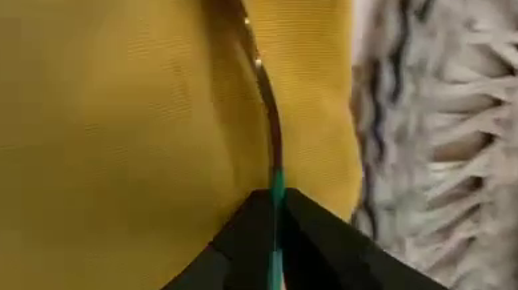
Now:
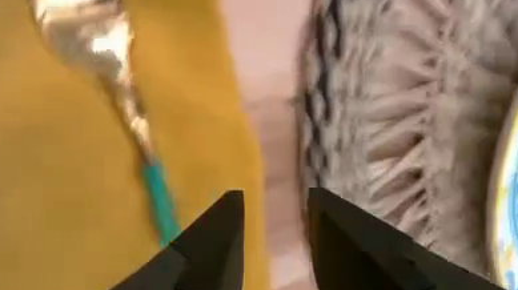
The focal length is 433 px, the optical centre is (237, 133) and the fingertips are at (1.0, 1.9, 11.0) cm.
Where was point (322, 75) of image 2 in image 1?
[399, 43]
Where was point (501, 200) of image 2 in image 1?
out of view
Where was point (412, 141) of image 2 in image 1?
[481, 143]
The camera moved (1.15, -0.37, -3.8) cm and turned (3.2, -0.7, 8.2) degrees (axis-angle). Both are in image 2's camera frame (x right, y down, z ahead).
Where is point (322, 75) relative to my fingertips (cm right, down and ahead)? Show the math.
Same point in image 1: (399, 43)
Lens distortion: small
With the camera's turn undone = (399, 43) rotated by (-3.2, 0.7, -8.2) degrees = (390, 45)
Shift in x = 390 - 322 = 68 px
Pixels from centre = 390 - 237 = 153 px
Depth = (focal length · move right - pixels from centre · move ahead) / shift = (433 · 1.15 - 153 · (-3.8)) / 68 = (497.95 - (-581.4)) / 68 = 1079.35 / 68 = 15.9 cm
Right of the camera = (x - centre x) · depth / focal length = (322 - 237) · 15.9 / 433 = 3.1 cm
Down from the camera = (y - centre y) · depth / focal length = (75 - 133) · 15.9 / 433 = -2.1 cm
From the fingertips = (right, down, depth) - fingertips = (3.1, -2.1, 15.9) - (1.0, 1.9, 11.0) = (2.1, -4.0, 4.9) cm
Between the fingers? no
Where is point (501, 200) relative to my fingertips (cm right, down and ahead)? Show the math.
Same point in image 1: out of view, so can't triangulate
Depth by eye ≈ 19.3 cm
Right of the camera = (x - centre x) · depth / focal length = (501 - 237) · 19.3 / 433 = 11.8 cm
Down from the camera = (y - centre y) · depth / focal length = (200 - 133) · 19.3 / 433 = 3.0 cm
From the fingertips = (right, down, depth) - fingertips = (11.8, 3.0, 19.3) - (1.0, 1.9, 11.0) = (10.8, 1.1, 8.3) cm
Between the fingers? no
